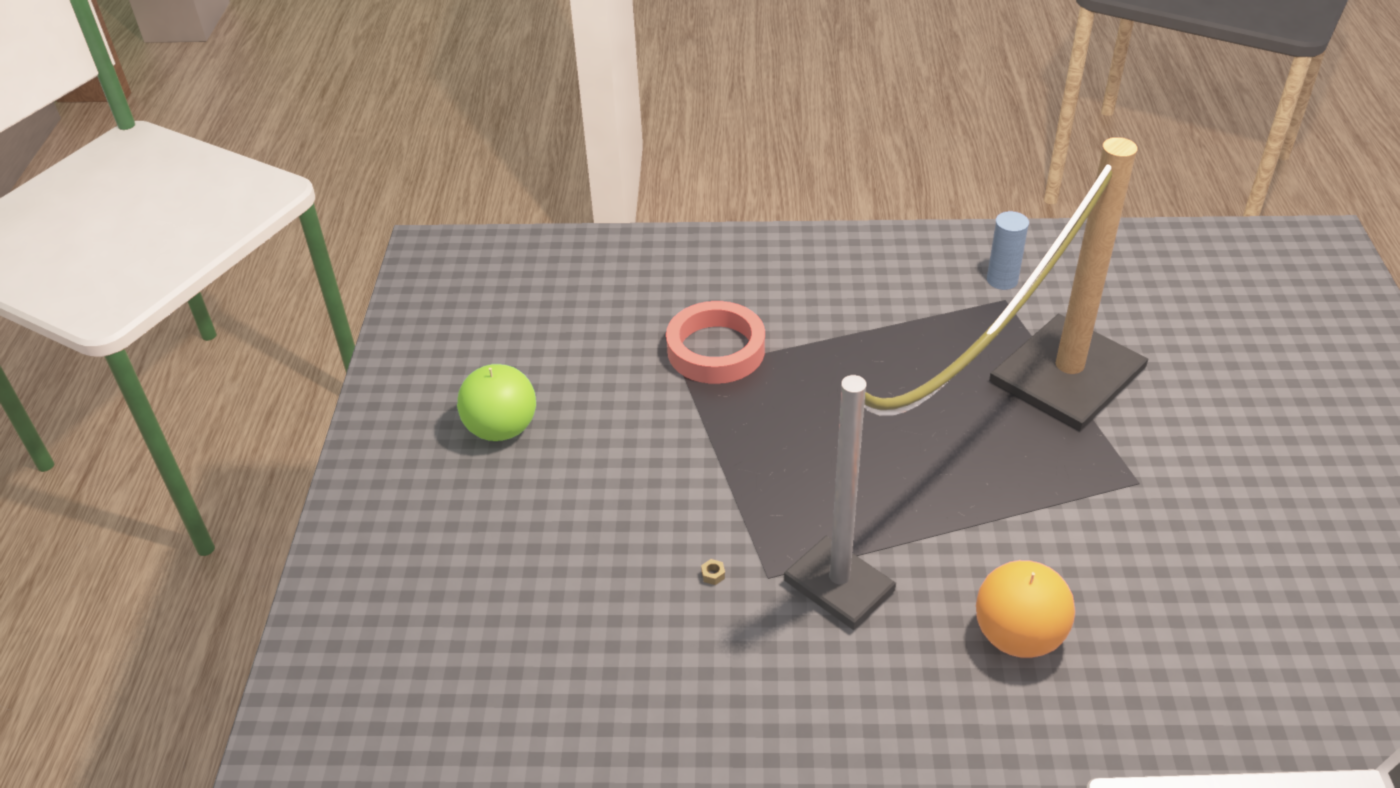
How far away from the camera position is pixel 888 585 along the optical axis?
1113 millimetres

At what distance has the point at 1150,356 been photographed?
1335 millimetres

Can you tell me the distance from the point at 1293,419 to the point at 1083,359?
0.209 m

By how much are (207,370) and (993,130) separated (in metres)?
1.718

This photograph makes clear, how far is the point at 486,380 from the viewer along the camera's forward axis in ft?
4.058

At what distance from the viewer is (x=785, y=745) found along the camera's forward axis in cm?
102.3

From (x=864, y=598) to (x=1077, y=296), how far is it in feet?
1.215

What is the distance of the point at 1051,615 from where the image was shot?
103.0 centimetres

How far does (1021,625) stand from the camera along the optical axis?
103.0cm

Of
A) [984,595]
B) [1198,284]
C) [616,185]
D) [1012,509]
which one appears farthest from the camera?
[616,185]

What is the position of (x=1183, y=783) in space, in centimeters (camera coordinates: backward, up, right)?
(-97.7, -29.5, 36.6)

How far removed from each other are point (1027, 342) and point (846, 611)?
0.398 m

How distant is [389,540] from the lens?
46.77 inches

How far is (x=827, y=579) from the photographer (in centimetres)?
112.0

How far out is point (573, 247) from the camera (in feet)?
4.914

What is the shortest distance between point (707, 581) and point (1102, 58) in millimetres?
2356

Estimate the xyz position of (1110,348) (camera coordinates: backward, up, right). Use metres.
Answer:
(-1.322, 0.047, 0.421)

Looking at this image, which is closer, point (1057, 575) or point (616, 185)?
point (1057, 575)

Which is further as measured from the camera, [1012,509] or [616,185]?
[616,185]

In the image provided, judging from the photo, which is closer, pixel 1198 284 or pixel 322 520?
pixel 322 520

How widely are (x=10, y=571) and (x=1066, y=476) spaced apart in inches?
65.62

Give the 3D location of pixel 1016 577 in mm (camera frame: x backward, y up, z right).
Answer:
(-1046, -149, 257)

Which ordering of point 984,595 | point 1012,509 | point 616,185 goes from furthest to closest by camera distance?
point 616,185 → point 1012,509 → point 984,595
